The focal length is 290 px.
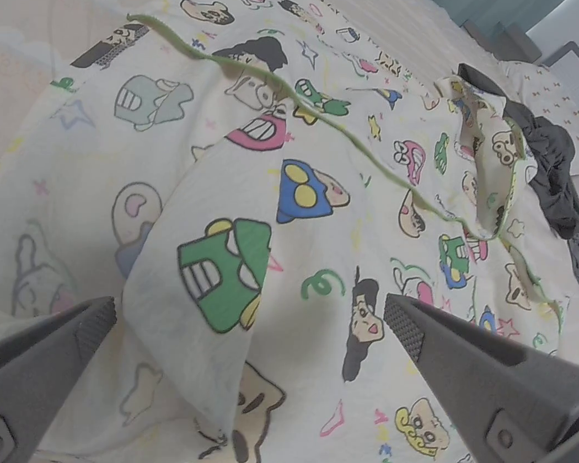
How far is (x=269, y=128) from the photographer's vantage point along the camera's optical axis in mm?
154

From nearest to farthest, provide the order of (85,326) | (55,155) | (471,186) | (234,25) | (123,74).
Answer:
(85,326), (55,155), (123,74), (234,25), (471,186)

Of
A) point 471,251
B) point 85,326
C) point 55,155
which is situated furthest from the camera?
point 471,251

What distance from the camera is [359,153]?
200mm

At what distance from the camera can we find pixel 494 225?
28.8 centimetres

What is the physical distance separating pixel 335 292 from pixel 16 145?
0.17 m

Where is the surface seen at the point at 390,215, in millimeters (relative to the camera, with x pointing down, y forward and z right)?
(-10, 205, 73)

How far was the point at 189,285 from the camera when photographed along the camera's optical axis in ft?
0.35

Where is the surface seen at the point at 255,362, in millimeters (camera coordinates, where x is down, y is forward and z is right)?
(57, 122, -13)

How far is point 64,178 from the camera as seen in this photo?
10.2 cm

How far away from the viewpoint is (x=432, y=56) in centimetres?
47.0

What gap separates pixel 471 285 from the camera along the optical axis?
0.25 meters

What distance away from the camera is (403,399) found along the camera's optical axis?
0.17m

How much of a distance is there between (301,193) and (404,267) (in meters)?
0.10

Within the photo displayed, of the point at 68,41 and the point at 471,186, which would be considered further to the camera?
the point at 471,186

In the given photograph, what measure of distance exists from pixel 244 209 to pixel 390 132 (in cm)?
17.1

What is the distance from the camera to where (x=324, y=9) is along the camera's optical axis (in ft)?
0.94

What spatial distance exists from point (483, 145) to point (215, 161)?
355 millimetres

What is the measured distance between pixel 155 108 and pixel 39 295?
0.11 m

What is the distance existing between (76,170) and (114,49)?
0.290 feet

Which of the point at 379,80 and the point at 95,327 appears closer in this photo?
the point at 95,327

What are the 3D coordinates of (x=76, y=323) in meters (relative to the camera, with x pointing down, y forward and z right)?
(0.030, 0.069, -0.059)
